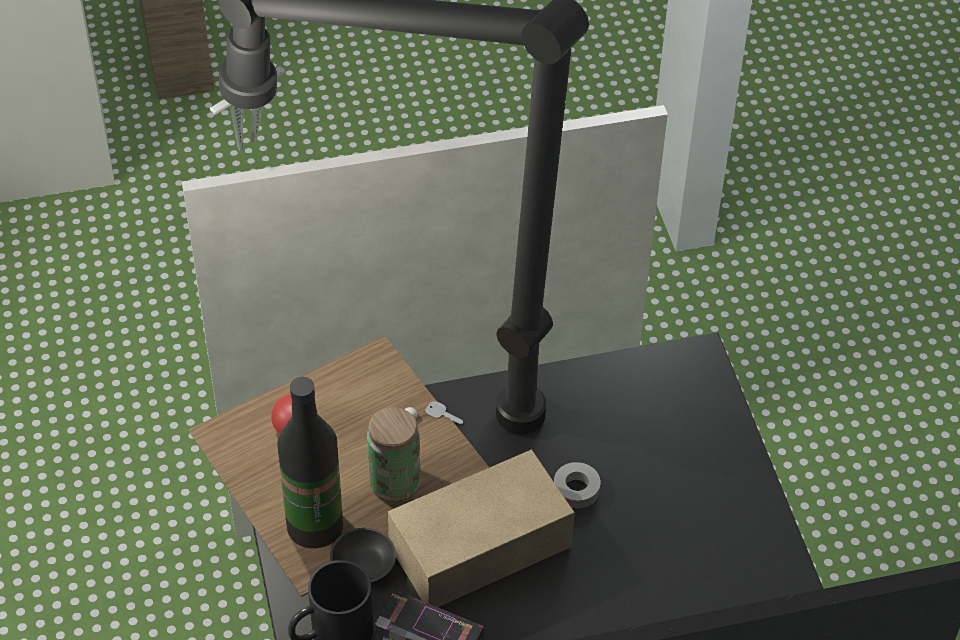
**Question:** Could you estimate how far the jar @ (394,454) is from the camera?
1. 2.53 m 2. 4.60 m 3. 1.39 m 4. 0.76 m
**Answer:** 1

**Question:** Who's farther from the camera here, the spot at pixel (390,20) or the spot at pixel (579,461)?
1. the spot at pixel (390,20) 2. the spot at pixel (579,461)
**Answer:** 2

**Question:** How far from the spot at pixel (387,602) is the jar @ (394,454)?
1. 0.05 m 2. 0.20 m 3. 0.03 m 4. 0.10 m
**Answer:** 2

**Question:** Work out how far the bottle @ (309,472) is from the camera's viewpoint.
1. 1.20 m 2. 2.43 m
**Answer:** 2

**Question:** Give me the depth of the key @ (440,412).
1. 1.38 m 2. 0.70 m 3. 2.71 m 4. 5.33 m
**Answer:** 3

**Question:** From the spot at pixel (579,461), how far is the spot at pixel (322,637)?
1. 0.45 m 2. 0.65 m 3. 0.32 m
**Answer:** 1

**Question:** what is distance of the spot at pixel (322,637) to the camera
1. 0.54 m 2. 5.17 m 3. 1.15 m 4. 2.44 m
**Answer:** 4

